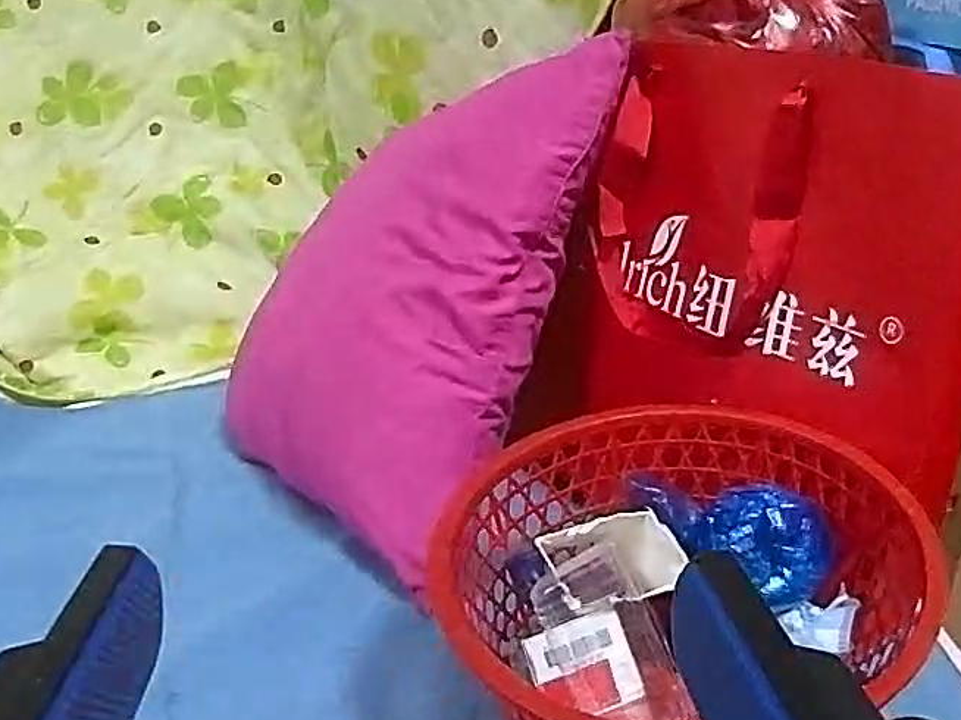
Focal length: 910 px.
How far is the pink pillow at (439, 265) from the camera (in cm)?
64.6
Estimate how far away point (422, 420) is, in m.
0.583
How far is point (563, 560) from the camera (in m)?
0.394
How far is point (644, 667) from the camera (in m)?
0.386
